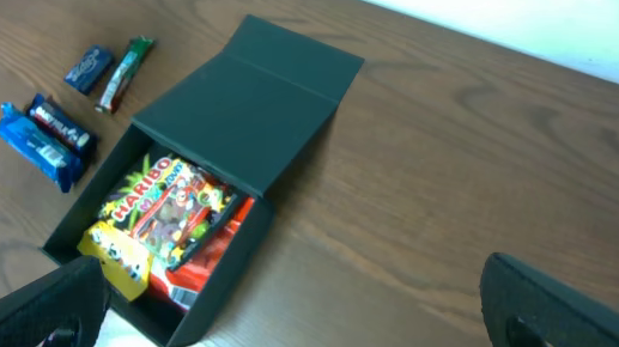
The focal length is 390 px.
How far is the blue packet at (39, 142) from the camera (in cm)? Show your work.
Physical size: about 4.3 cm
Edges: (26, 158), (47, 134)
Size in pixels = sqrt((47 - 26)^2 + (158 - 134)^2) = 32 px
Distance = focal length * physical size / size in pixels = 390 * 4.3 / 32 = 52.4 cm
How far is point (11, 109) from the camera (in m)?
0.591
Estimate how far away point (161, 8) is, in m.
0.653
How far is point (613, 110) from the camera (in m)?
0.463
